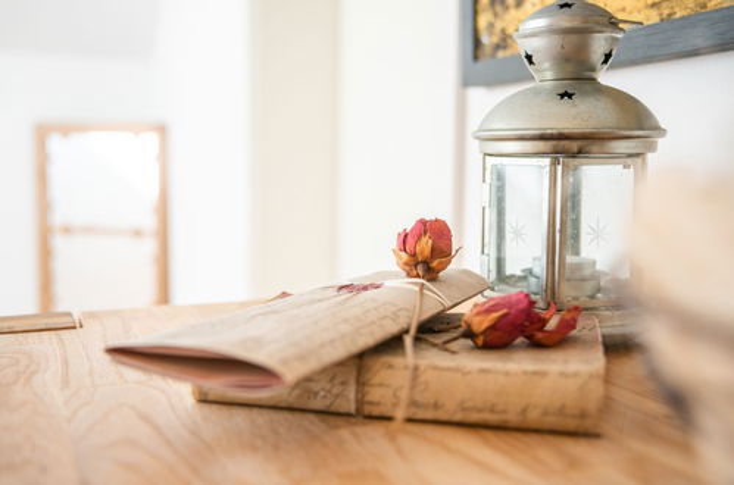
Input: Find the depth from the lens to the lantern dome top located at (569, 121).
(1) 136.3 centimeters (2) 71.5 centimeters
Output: 2
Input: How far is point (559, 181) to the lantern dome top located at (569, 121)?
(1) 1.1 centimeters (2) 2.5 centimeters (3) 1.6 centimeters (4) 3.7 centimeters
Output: 4
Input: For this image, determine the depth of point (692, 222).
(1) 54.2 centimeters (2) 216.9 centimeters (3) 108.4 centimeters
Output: 1
